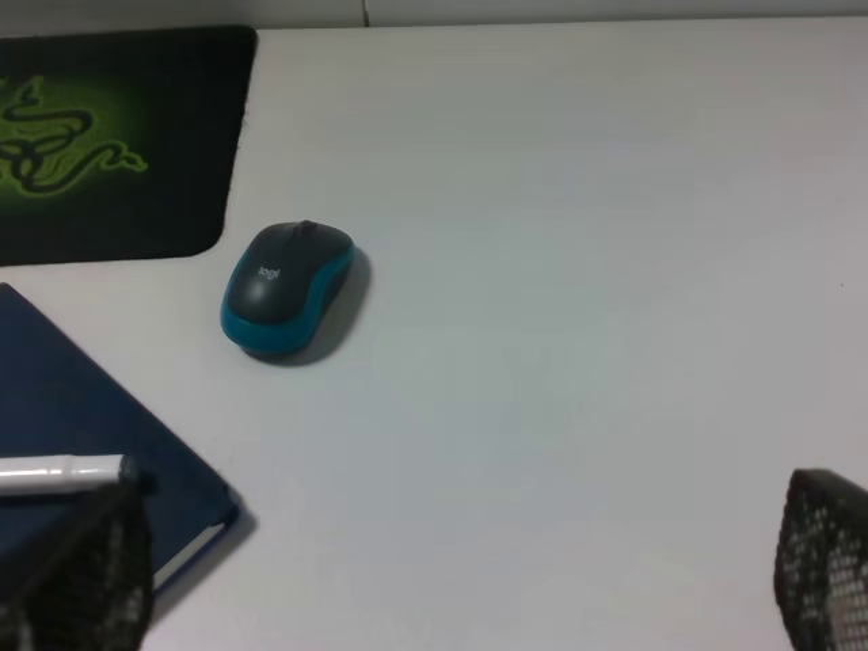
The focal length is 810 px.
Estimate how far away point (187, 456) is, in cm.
40.5
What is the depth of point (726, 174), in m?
0.51
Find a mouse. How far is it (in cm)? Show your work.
Position in the image: (286, 286)
Endpoints: (246, 351), (318, 224)
Span in the image = √((318 − 246)² + (351 − 224)²) = 146 px
Physical span ≈ 8.3 cm
Depth = focal length × physical span ÷ span in the image = 810 × 8.3 ÷ 146 = 46.0 cm
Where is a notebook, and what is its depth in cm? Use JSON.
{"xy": [80, 436], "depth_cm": 41.4}
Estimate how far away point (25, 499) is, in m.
0.39
